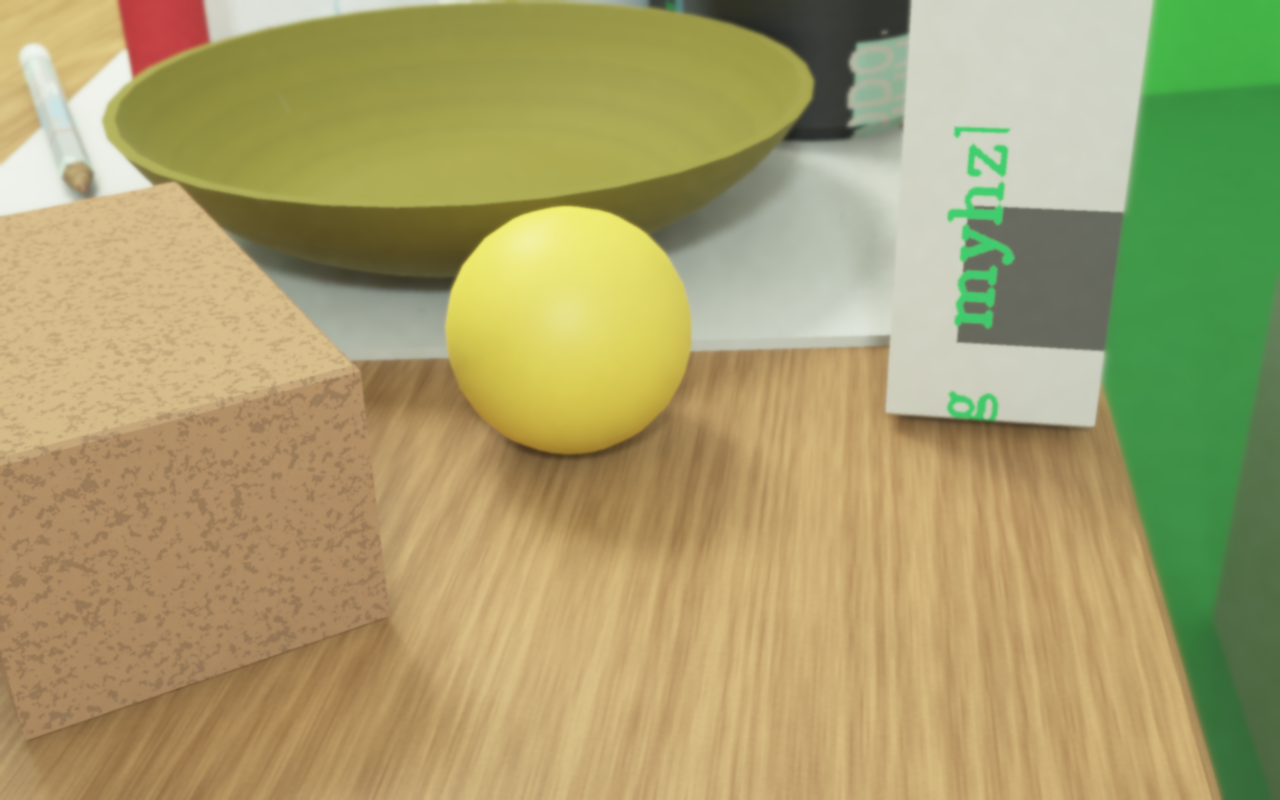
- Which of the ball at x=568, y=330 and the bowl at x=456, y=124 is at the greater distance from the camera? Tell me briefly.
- The bowl is further away.
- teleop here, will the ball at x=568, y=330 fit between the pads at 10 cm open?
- yep
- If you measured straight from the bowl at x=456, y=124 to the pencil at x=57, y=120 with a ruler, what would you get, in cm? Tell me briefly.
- About 11.5 cm, straight-line.
